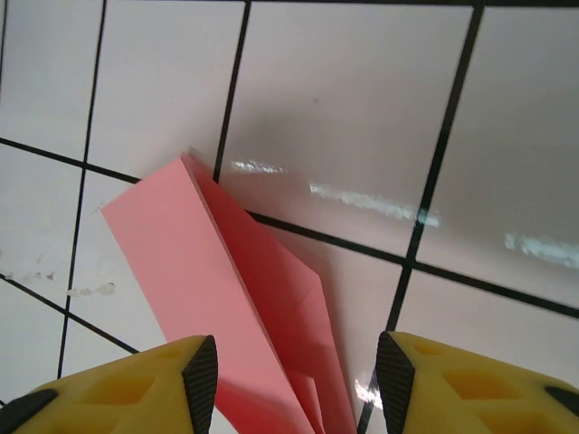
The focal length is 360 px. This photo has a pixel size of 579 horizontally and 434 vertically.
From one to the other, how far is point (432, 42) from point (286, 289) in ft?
0.39

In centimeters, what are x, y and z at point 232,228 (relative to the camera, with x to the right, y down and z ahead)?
(-2.7, 0.4, 17.4)

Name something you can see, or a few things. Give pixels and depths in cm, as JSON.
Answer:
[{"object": "paper plane", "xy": [226, 271], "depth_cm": 13.9}]

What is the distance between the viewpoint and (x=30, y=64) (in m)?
0.24

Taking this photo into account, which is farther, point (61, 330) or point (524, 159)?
point (61, 330)

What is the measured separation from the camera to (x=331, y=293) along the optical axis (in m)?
0.16

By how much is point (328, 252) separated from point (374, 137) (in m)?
0.05

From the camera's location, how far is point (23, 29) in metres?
0.24

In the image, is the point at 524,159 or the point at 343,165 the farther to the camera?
the point at 343,165

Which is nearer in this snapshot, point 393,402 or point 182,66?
point 393,402

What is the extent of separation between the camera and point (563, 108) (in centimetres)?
12.0

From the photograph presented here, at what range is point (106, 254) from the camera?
0.22m

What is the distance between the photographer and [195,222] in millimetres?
138

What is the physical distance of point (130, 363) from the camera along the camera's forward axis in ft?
0.24

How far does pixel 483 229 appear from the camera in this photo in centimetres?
13.2

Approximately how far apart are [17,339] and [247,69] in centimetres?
26.2

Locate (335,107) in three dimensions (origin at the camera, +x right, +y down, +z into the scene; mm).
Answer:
(20, -49, 153)

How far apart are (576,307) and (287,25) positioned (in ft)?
0.52
